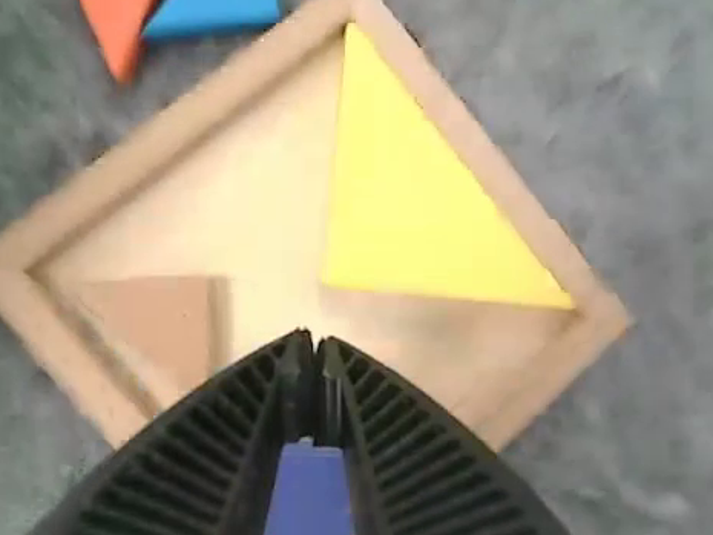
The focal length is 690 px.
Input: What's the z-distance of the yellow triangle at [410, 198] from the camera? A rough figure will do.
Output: 7 in.
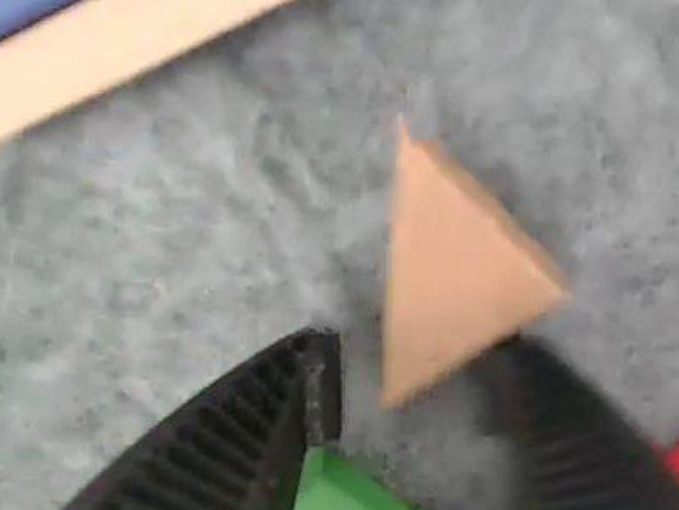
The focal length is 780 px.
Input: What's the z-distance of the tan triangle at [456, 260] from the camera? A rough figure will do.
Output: 4 in.
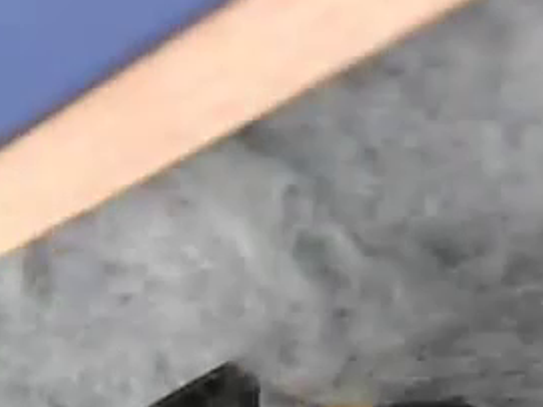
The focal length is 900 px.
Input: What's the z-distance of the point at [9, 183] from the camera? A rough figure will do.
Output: 4 in.
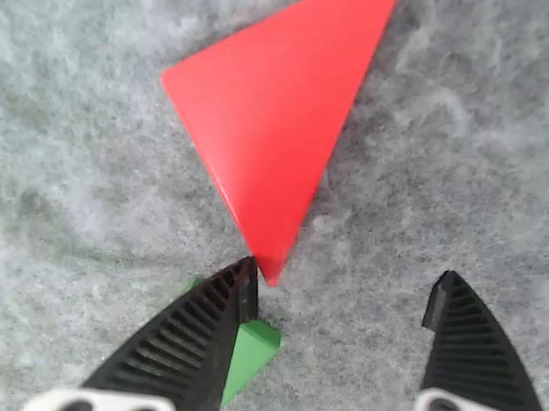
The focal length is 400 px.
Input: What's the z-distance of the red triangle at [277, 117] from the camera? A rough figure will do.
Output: 4 in.
